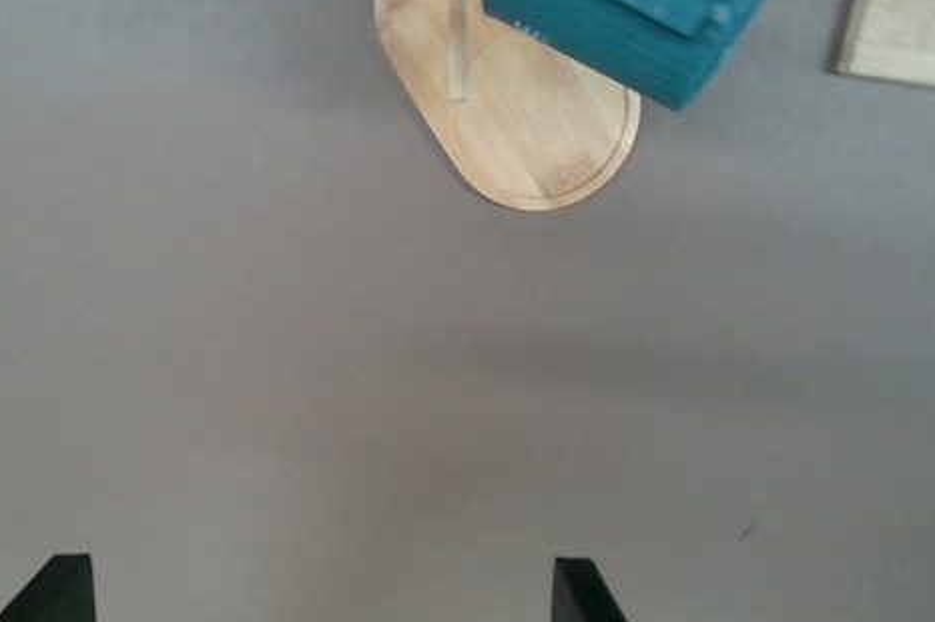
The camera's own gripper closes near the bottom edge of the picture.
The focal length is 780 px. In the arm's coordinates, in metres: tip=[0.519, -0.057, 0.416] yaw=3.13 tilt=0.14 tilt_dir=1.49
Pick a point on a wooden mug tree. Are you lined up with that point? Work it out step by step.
Wooden mug tree: at (532, 125)
Going straight down, the gripper lands at: (363, 263)
Offset right in the picture: about 0.121 m
Offset up in the picture: about 0.097 m
Picture right, in the arm's axes = (cos(yaw), sin(yaw)) = (cos(3.13), sin(3.13)) = (-1.000, 0.012)
Picture up, in the arm's axes = (-sin(yaw), cos(yaw)) = (-0.012, -1.000)
Move = offset right * picture right + offset up * picture up = 0.121 * (-1.000, 0.012) + 0.097 * (-0.012, -1.000) = (-0.122, -0.096) m
Goal = tip + move = (0.519, -0.057) + (-0.122, -0.096) = (0.397, -0.153) m
Distance to move = sqrt((-0.122)^2 + (-0.096)^2) = 0.155 m
Lined up (within 0.02 m)? 0.155 >= 0.02, so no
